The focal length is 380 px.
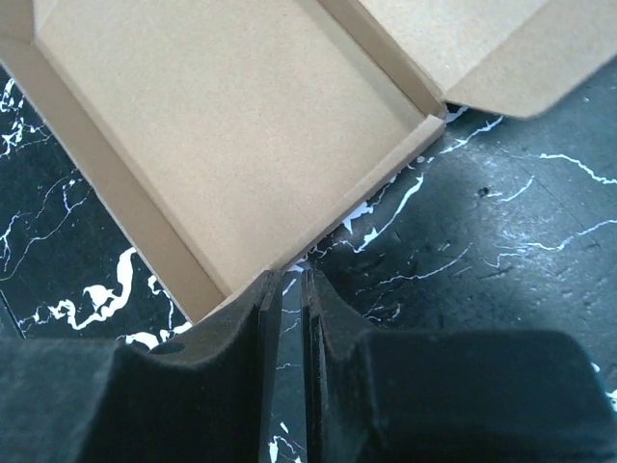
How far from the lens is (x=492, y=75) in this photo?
14.0 cm

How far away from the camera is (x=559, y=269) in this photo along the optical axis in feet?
0.474

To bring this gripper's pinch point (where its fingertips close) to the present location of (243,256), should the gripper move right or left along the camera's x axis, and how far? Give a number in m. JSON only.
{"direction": "left", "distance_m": 0.024}

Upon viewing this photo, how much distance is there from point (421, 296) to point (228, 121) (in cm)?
12.0

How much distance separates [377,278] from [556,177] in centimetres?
8.0

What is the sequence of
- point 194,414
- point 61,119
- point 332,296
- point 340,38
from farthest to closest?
point 61,119 → point 340,38 → point 332,296 → point 194,414

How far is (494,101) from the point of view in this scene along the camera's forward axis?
0.459 feet

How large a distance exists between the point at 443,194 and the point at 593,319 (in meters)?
0.073

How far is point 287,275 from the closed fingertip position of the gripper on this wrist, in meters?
0.034

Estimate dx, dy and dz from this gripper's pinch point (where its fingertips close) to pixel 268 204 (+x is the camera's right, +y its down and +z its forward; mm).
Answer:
(-11, -31, 30)

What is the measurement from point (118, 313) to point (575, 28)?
25.5cm

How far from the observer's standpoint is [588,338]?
143 mm

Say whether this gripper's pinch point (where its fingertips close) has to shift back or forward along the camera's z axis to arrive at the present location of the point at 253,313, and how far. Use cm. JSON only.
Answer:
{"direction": "back", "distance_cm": 5.1}

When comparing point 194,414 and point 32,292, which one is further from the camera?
point 32,292

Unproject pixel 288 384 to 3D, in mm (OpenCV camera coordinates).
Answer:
(-10, 75, 190)

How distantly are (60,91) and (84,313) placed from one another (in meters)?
0.131

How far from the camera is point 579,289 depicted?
0.469 ft

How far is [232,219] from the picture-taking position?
0.186 m

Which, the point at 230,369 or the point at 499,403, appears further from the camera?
the point at 230,369

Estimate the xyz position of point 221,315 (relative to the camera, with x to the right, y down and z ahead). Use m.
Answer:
(-0.022, 0.020, 0.096)

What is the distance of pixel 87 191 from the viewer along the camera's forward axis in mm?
222

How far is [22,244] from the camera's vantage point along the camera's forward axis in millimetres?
246

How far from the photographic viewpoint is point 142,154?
0.200 m

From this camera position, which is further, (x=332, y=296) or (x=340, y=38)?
(x=340, y=38)

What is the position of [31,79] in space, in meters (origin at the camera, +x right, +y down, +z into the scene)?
(-0.151, -0.085, 0.204)

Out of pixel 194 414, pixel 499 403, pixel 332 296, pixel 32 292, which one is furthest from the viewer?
pixel 32 292

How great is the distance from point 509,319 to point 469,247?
0.033m
